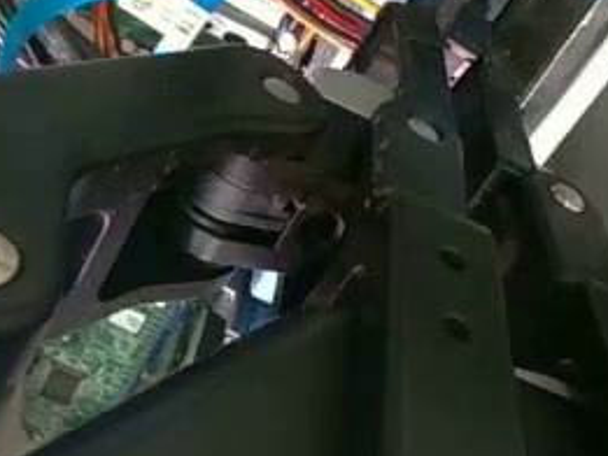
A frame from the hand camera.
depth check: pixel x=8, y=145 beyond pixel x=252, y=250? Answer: no
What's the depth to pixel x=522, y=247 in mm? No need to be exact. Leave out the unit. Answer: 120
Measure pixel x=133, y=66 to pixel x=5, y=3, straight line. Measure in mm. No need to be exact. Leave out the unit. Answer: 171
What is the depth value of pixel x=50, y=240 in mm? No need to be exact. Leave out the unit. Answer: 76
